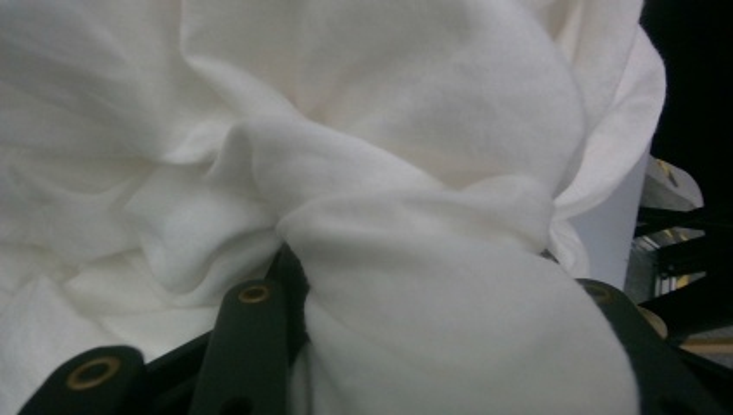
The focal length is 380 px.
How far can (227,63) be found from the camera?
0.091 metres

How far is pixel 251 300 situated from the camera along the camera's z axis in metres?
0.076

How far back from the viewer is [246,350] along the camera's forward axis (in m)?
0.063

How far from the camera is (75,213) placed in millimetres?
115

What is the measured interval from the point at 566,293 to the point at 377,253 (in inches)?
1.36

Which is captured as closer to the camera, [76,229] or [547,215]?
[547,215]

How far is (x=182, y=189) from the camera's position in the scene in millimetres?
98

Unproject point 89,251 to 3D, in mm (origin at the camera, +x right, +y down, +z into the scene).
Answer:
(-89, 14, 120)

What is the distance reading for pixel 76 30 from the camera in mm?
86

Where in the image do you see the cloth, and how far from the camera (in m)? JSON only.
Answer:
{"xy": [389, 130], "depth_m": 0.085}

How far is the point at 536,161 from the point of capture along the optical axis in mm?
82

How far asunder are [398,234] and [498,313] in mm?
22

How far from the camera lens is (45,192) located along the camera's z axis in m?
0.115

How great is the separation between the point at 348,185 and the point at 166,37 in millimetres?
61

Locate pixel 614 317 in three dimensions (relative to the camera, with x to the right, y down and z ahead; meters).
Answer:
(0.046, 0.021, 0.070)

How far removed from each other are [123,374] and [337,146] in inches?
2.12

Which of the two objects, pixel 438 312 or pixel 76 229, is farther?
pixel 76 229

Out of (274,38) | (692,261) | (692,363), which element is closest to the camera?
(692,363)
